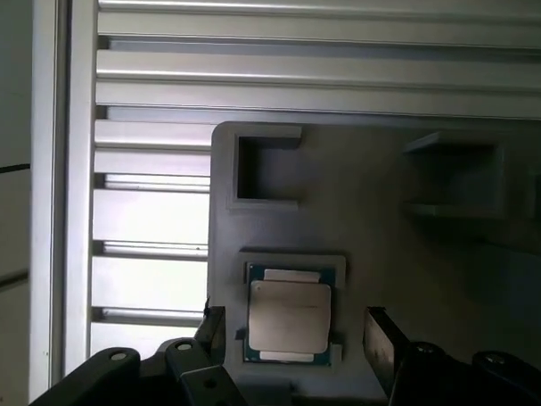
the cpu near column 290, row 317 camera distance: 0.182 m
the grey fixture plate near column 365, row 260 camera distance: 0.196 m
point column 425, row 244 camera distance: 0.196 m
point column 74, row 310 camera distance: 0.206 m
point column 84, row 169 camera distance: 0.204 m
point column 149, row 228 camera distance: 0.205 m
